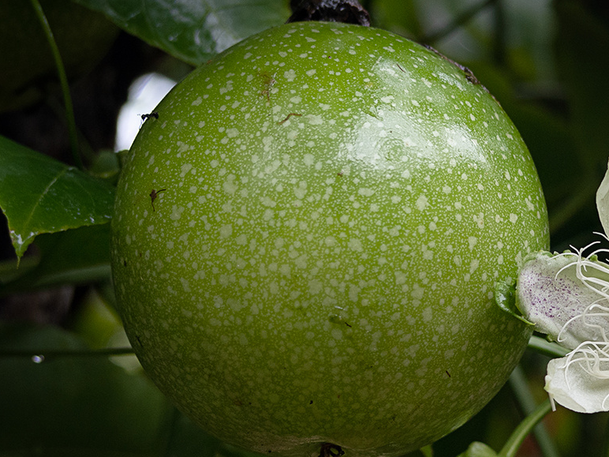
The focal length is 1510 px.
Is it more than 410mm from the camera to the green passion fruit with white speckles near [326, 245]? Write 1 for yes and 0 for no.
0
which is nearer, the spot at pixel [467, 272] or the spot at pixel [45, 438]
spot at pixel [467, 272]
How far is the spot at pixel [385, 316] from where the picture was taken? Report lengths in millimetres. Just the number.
209
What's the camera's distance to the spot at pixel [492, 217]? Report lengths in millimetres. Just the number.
218
